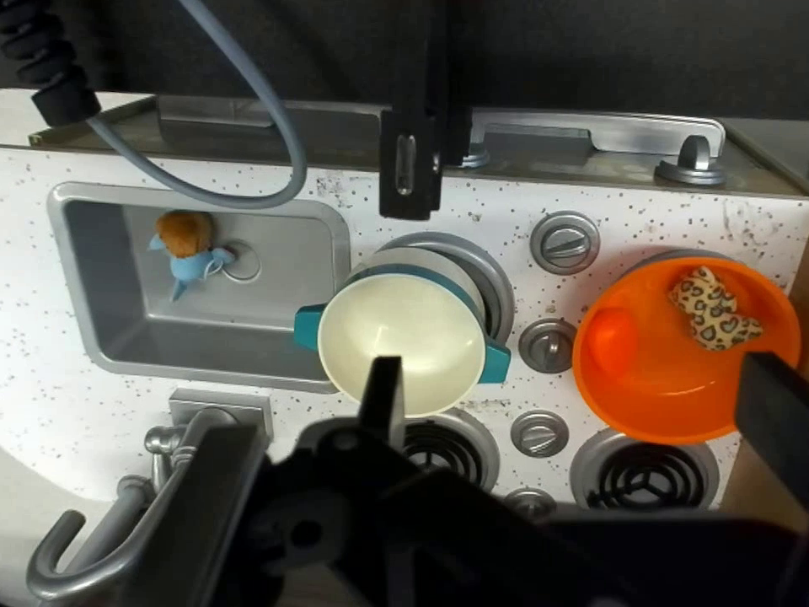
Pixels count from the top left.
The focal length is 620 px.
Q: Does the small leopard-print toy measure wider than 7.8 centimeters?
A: no
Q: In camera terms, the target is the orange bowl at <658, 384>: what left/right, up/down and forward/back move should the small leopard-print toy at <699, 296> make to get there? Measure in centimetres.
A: left 0.9 centimeters, down 7.3 centimeters, forward 6.7 centimeters
